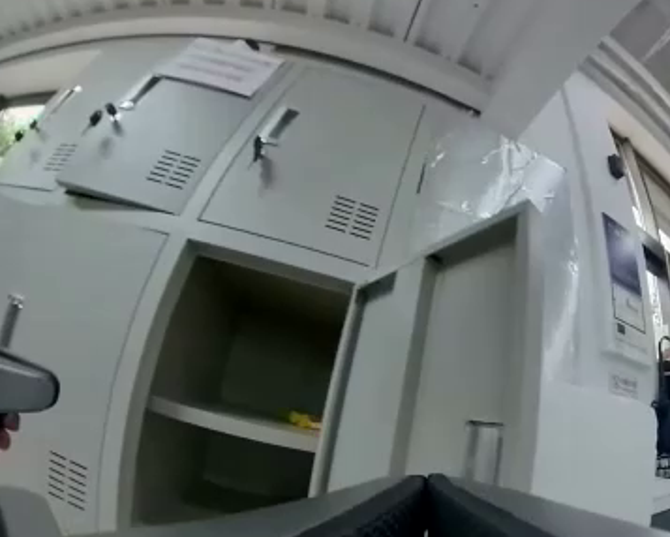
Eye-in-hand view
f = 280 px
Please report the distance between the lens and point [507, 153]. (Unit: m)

0.664

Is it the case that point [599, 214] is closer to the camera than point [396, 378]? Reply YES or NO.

NO

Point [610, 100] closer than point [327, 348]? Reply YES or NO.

NO

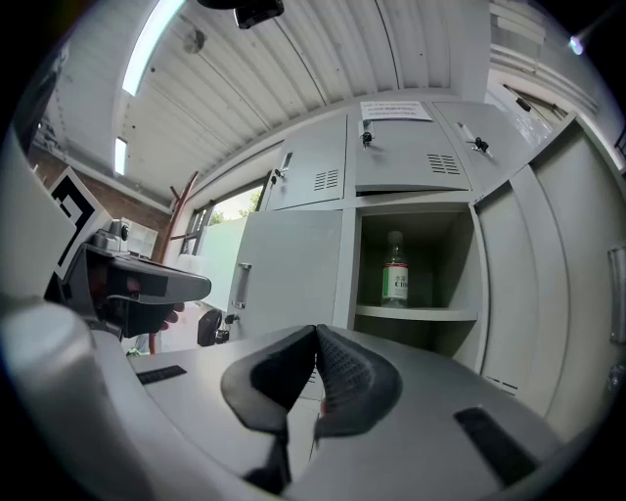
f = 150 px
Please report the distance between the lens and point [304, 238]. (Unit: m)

0.330

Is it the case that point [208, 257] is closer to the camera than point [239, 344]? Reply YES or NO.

NO

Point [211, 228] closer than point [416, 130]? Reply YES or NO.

NO

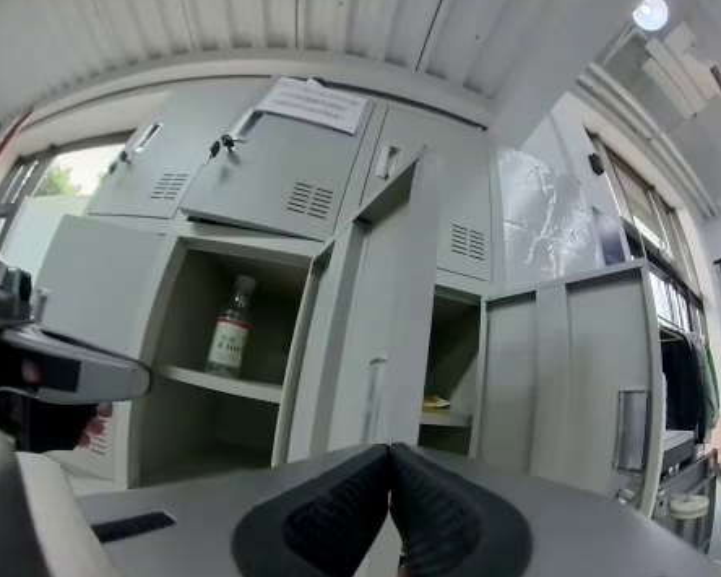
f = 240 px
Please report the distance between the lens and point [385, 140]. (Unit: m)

0.504

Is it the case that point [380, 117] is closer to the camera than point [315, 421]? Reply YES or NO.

NO

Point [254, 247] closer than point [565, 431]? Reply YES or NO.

NO

